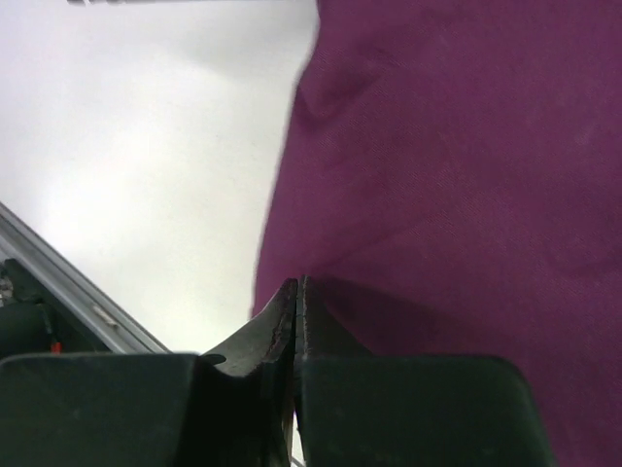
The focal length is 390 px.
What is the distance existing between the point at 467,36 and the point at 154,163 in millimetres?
235

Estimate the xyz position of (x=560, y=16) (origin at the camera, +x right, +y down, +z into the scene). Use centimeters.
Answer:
(8.5, -7.6, 13.0)

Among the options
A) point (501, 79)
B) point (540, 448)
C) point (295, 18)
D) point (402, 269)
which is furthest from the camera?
point (295, 18)

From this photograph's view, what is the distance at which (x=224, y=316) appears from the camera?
281mm

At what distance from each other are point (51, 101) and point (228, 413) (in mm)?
419

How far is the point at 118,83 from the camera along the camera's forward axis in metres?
0.300

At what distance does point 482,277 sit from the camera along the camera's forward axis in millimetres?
156

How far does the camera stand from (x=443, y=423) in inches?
1.19

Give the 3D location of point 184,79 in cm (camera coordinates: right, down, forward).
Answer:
(-8.9, -10.8, 26.3)

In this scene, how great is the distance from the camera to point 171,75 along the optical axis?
0.880 feet

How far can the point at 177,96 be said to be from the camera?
0.880ft

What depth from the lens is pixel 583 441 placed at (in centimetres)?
14.6

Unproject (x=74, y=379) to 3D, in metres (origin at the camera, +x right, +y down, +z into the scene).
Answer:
(-0.021, 0.012, 0.033)

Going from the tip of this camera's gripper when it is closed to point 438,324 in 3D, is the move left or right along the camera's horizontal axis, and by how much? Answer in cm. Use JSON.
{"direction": "right", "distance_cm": 6.0}

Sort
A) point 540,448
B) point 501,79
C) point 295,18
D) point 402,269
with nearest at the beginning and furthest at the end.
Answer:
1. point 540,448
2. point 501,79
3. point 402,269
4. point 295,18

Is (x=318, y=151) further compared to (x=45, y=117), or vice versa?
(x=45, y=117)

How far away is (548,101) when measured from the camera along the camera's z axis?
0.137 meters

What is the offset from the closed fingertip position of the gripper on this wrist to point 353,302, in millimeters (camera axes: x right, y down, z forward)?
(24, 12, 35)

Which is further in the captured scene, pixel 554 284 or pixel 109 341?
pixel 109 341

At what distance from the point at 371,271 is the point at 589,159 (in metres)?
0.094

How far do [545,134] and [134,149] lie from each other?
11.06 inches

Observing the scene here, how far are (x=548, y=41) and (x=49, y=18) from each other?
39.8cm

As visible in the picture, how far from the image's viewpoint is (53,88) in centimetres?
35.2

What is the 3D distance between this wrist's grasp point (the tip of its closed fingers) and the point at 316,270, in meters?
0.043

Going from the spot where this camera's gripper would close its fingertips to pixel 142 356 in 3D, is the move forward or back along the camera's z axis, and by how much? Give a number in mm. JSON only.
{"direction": "back", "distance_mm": 115}

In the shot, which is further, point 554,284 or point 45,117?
point 45,117

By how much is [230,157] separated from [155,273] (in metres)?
0.129
